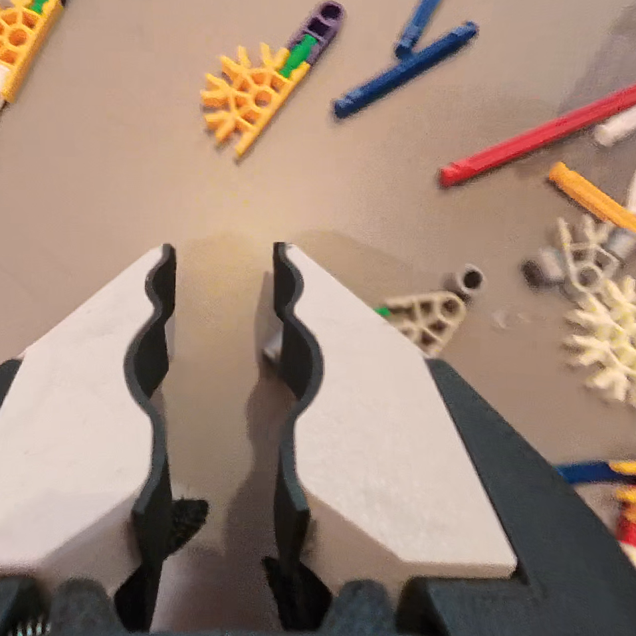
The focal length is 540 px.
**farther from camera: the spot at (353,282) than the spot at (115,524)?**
Yes.

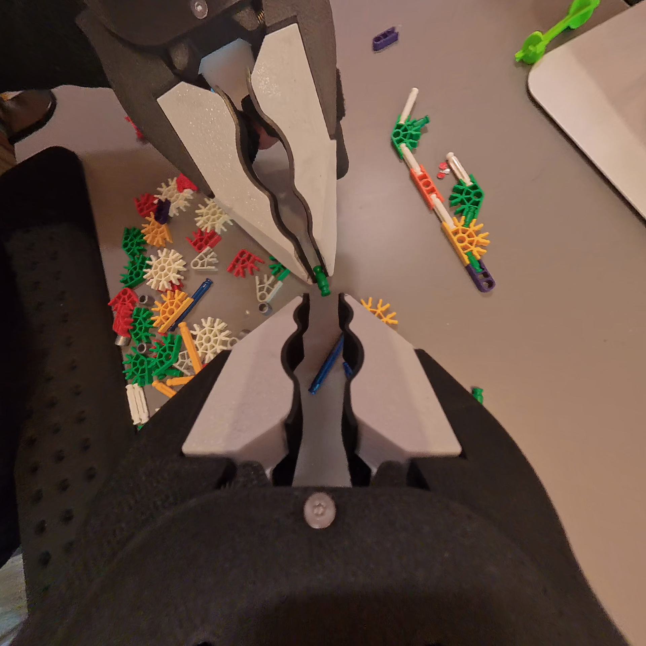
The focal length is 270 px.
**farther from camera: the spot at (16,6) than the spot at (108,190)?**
No.

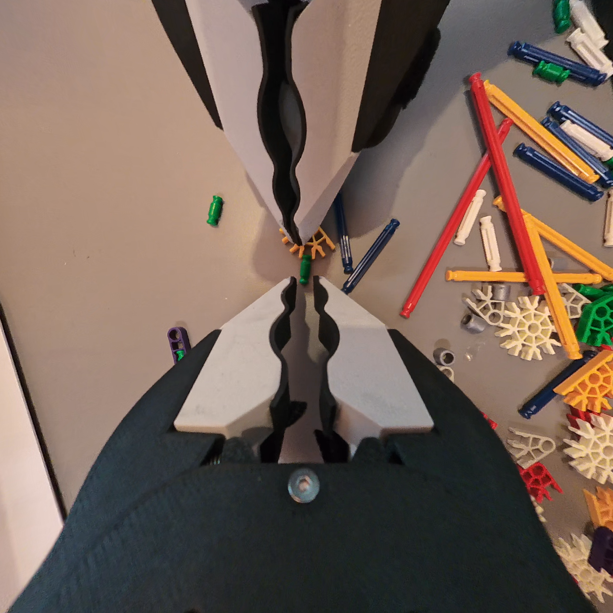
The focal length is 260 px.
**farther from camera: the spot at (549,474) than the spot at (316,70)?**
Yes.

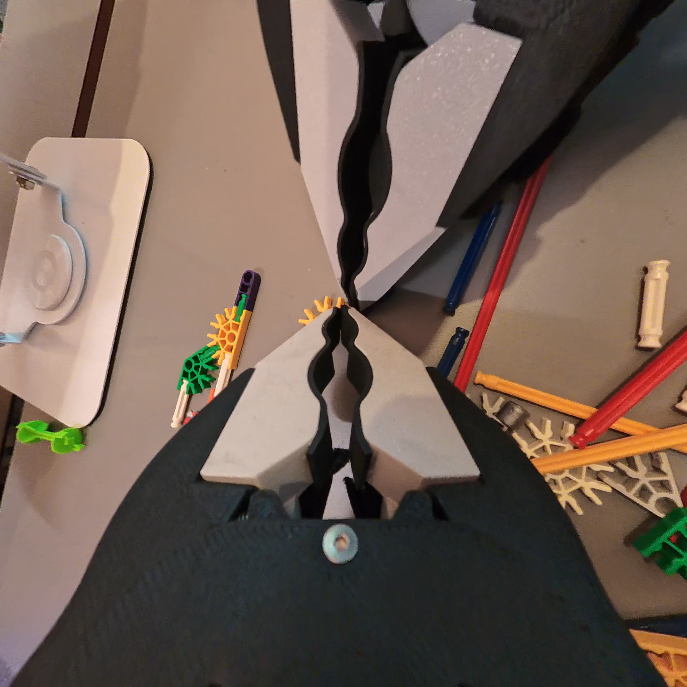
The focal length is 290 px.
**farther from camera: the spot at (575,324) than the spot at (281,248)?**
No.

